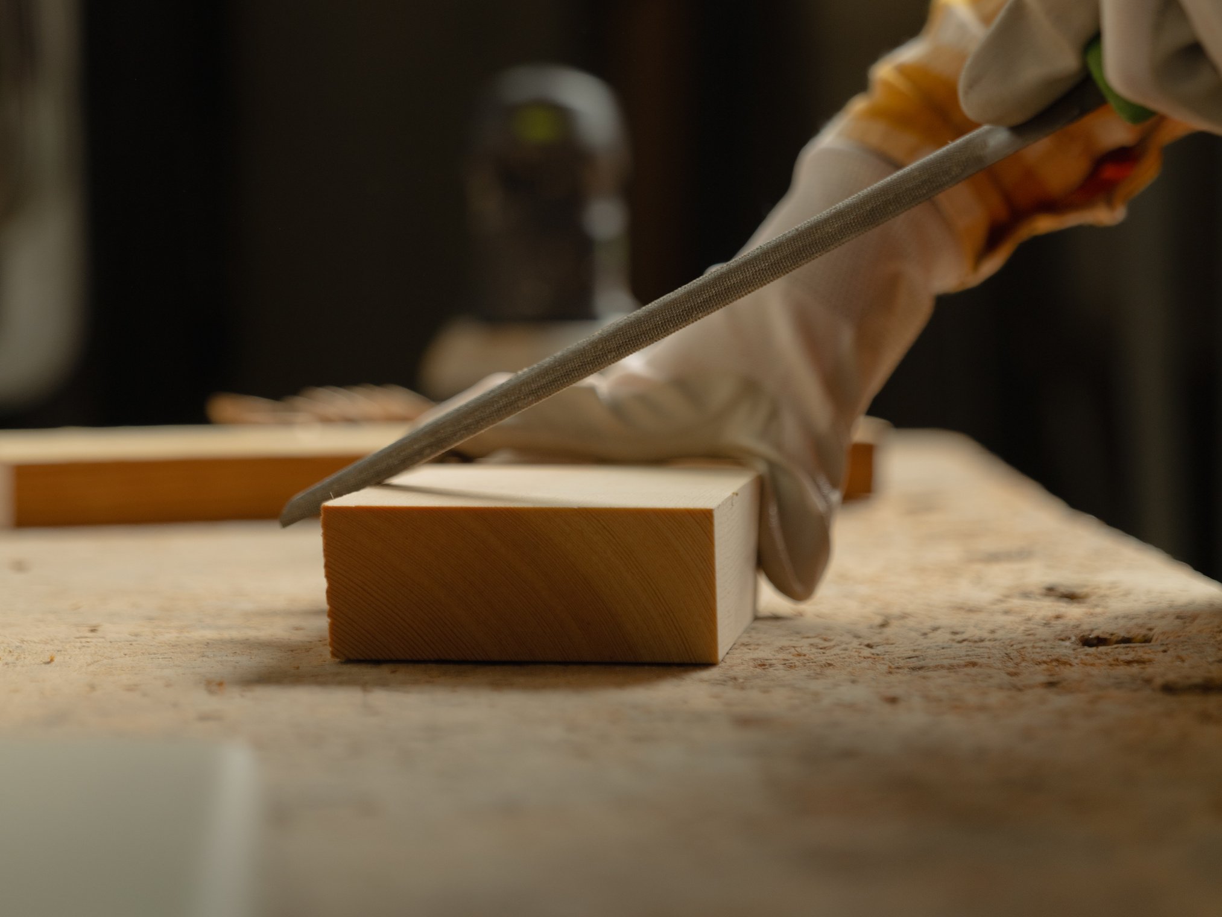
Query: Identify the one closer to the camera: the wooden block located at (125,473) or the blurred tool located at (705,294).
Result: blurred tool
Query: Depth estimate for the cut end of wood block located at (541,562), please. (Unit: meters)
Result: 0.731
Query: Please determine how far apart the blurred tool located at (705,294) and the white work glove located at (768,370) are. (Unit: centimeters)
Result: 6.5
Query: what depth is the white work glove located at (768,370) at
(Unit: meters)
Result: 0.809
